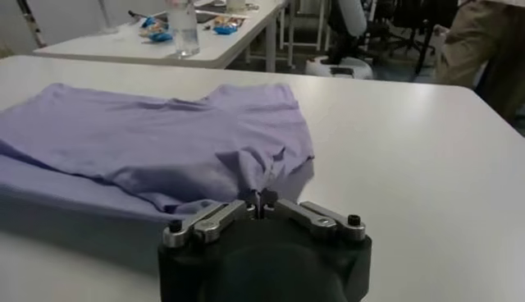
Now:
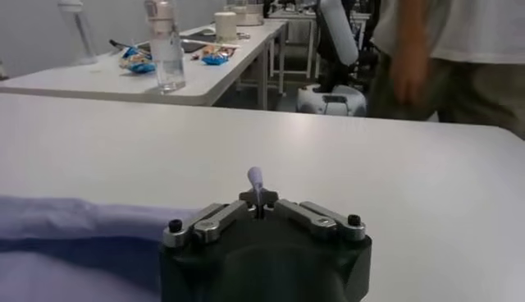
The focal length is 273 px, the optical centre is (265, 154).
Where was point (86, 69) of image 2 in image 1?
[110, 38]
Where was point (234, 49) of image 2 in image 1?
[243, 20]
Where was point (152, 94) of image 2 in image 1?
[171, 59]
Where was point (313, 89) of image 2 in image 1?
[321, 60]
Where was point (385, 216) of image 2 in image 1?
[349, 144]
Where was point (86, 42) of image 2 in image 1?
[109, 12]
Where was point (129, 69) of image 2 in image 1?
[149, 37]
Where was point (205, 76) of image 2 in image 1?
[216, 44]
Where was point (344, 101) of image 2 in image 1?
[351, 73]
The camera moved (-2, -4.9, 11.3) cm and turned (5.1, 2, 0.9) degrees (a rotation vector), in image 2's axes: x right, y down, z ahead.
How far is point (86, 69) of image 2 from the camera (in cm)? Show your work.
Match in image 1: (110, 38)
Lens distortion: small
Without the rotation = (110, 38) rotated by (-5.1, -2, -0.9) degrees = (101, 66)
Disparity in x = 101 − 86 = 15 px
Pixels from centre = 101 − 265 = -164 px
Depth = (focal length × move right − pixels from centre × move ahead) ÷ disparity = (273 × (-2) − (-164) × 11.3) ÷ 15 = (-546 − (-1853.2)) ÷ 15 = 1307.2 ÷ 15 = 87.1 cm
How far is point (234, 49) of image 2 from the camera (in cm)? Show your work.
Match in image 1: (243, 20)
Lens distortion: small
Without the rotation = (243, 20) rotated by (-5.1, -2, -0.9) degrees = (233, 49)
Disparity in x = 233 − 234 = -1 px, too small to triangulate
Depth by eye ≈ 111.0 cm
